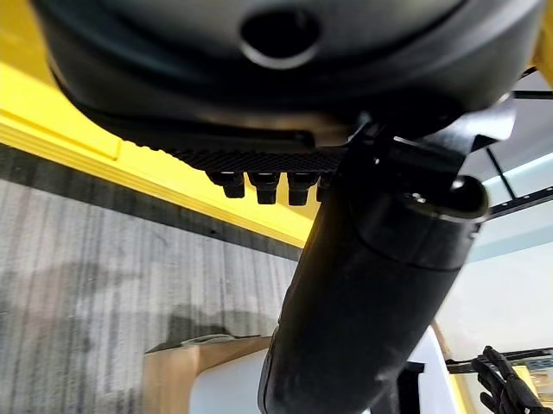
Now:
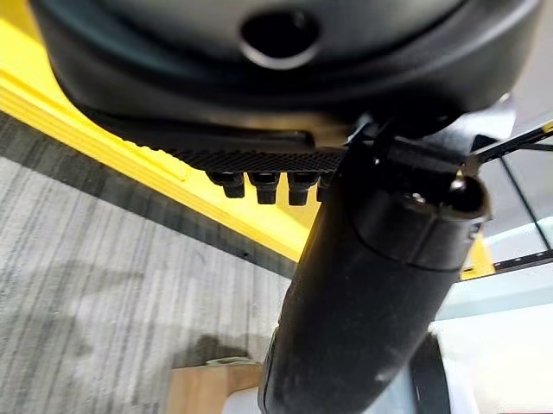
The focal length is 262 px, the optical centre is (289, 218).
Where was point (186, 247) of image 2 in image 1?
[143, 230]
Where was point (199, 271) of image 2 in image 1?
[161, 254]
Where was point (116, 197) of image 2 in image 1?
[51, 184]
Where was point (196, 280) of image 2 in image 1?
[159, 264]
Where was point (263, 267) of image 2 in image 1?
[235, 243]
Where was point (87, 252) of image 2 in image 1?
[28, 247]
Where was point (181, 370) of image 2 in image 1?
[154, 354]
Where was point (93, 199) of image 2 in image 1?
[25, 189]
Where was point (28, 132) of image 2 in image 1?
out of view
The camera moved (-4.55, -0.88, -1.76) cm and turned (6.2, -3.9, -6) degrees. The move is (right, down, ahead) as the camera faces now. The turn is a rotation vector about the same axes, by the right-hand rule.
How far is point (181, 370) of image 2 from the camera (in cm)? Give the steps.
In image 1: (154, 354)
Lens distortion: small
Corrected for the turn = (154, 354) rotated by (-6.2, 3.9, 6) degrees = (153, 372)
Parallax in x = 153 - 181 = -28 px
Pixels from centre = 153 - 289 = -136 px
Depth = (focal length * move right - pixels from centre * move ahead) / parallax = (262 * (-4.55) - (-136) * (-1.76)) / (-28) = (-1192.1 - 239.36) / (-28) = -1431.46 / (-28) = 51.1 cm
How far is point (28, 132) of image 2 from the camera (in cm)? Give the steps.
In image 1: out of view, so can't triangulate
Depth ≈ 47.4 cm
